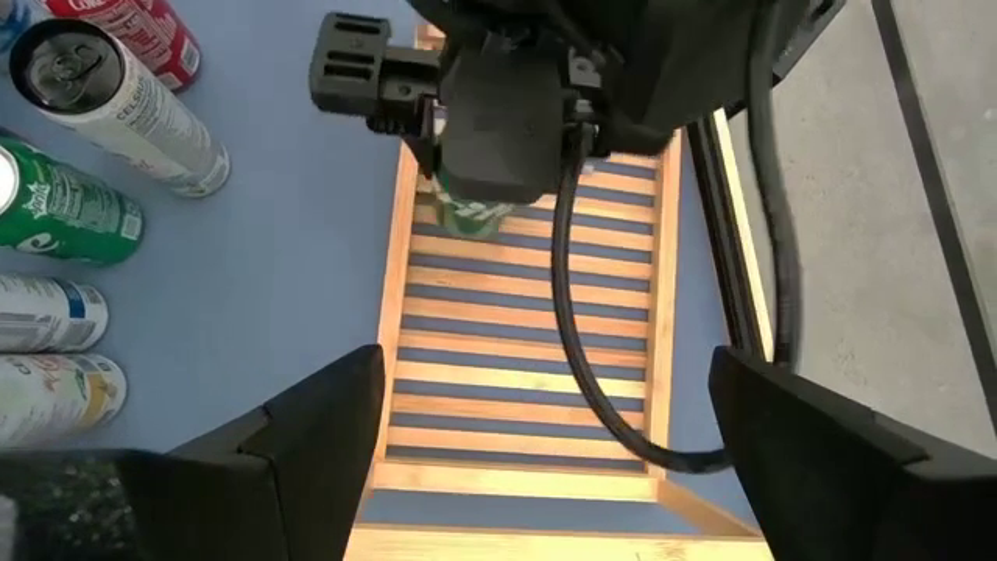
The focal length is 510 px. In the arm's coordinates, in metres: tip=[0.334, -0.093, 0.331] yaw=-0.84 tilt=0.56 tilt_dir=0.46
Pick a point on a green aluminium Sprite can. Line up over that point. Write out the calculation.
Green aluminium Sprite can: pixel (70, 218)
Where the gripper would land: (456, 374)
Offset right in the picture ≈ -0.255 m
Offset up in the picture ≈ 0.097 m
Picture right, in the arm's axes = (cos(yaw), sin(yaw)) = (cos(-0.84), sin(-0.84)) = (0.667, -0.745)
Picture up, in the arm's axes = (-sin(yaw), cos(yaw)) = (0.745, 0.667)
Move = offset right * picture right + offset up * picture up = -0.255 * (0.667, -0.745) + 0.097 * (0.745, 0.667) = (-0.098, 0.255) m
New position = tip + move = (0.334, -0.093) + (-0.098, 0.255) = (0.236, 0.162) m
Distance to move = sqrt((-0.098)^2 + 0.255^2) = 0.273 m
Lined up before the move (within 0.02 m)? 0.273 >= 0.02, so no
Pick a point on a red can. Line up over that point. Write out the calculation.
Red can: pixel (144, 22)
Where the gripper would land: (456, 374)
Offset right in the picture ≈ -0.231 m
Offset up in the picture ≈ 0.243 m
Picture right, in the arm's axes = (cos(yaw), sin(yaw)) = (cos(-0.84), sin(-0.84)) = (0.667, -0.745)
Picture up, in the arm's axes = (-sin(yaw), cos(yaw)) = (0.745, 0.667)
Move = offset right * picture right + offset up * picture up = -0.231 * (0.667, -0.745) + 0.243 * (0.745, 0.667) = (0.027, 0.334) m
New position = tip + move = (0.334, -0.093) + (0.027, 0.334) = (0.361, 0.241) m
Distance to move = sqrt(0.027^2 + 0.334^2) = 0.335 m
Lined up before the move (within 0.02 m)? 0.335 >= 0.02, so no
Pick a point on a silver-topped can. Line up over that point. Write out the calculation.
Silver-topped can: pixel (84, 80)
Where the gripper would land: (456, 374)
Offset right in the picture ≈ -0.215 m
Offset up in the picture ≈ 0.156 m
Picture right, in the arm's axes = (cos(yaw), sin(yaw)) = (cos(-0.84), sin(-0.84)) = (0.667, -0.745)
Picture up, in the arm's axes = (-sin(yaw), cos(yaw)) = (0.745, 0.667)
Move = offset right * picture right + offset up * picture up = -0.215 * (0.667, -0.745) + 0.156 * (0.745, 0.667) = (-0.027, 0.264) m
New position = tip + move = (0.334, -0.093) + (-0.027, 0.264) = (0.307, 0.171) m
Distance to move = sqrt((-0.027)^2 + 0.264^2) = 0.265 m
Lined up before the move (within 0.02 m)? 0.265 >= 0.02, so no
